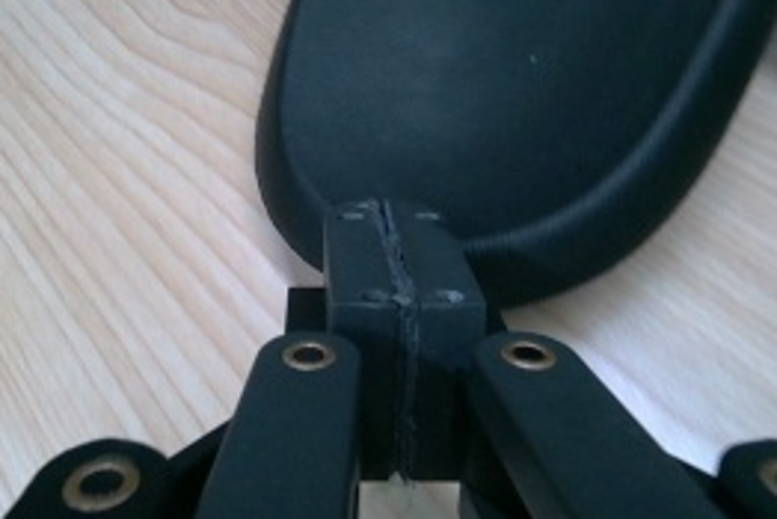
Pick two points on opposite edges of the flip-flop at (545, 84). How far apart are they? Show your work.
True size ≈ 8.0 cm
Endpoints: (268, 84), (742, 84)
Size in the image = 742 - 268 = 474 px
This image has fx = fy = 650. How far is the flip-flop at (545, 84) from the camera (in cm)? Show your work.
Depth = focal length · true size / size in the image = 650 · 8.0 / 474 = 11.0 cm
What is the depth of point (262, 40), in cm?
17.3
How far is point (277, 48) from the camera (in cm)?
13.5
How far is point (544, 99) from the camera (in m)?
0.102
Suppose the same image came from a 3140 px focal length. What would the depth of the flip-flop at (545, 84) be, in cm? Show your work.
Depth = focal length · true size / size in the image = 3140 · 8.0 / 474 = 53.0 cm
